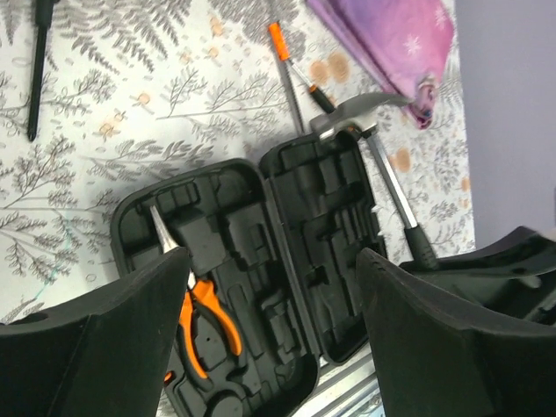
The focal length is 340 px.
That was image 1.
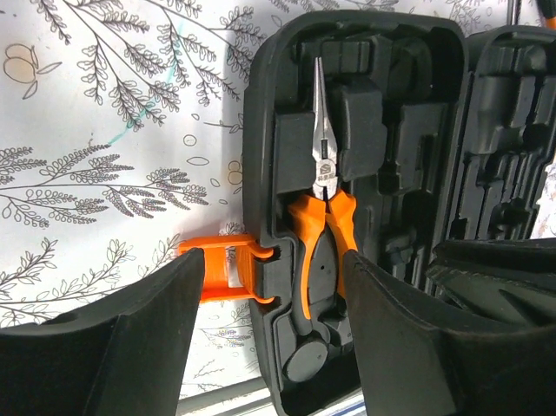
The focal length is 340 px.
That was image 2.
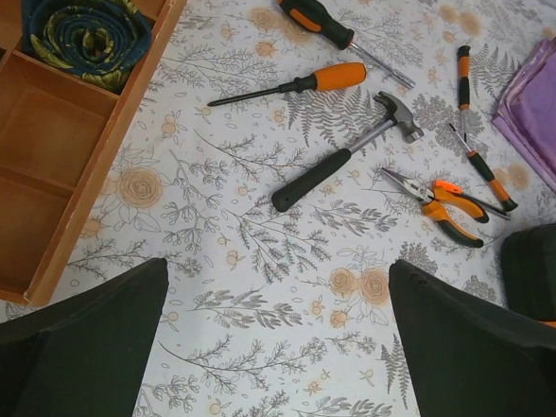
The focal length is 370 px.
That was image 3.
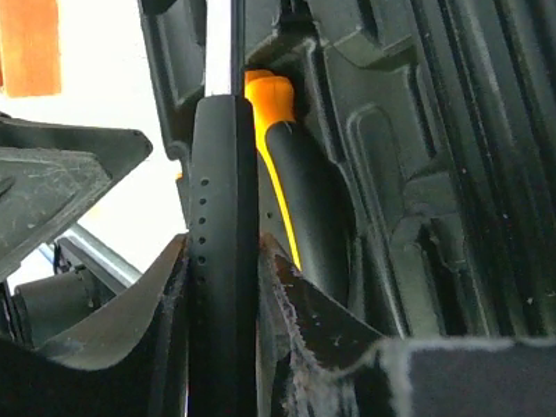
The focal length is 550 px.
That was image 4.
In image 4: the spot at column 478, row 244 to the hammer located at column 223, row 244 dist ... 58 millimeters
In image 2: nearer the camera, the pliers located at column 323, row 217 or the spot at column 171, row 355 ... The spot at column 171, row 355
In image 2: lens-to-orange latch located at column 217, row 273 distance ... 191 millimeters
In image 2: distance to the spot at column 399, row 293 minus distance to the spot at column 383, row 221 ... -153 millimeters
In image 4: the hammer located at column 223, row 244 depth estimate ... 119 millimeters
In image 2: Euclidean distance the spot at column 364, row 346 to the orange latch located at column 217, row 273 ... 102 millimeters
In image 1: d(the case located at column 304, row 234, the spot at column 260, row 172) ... 88 millimeters
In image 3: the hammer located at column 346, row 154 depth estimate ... 402 millimeters
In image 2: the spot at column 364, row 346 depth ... 112 millimeters
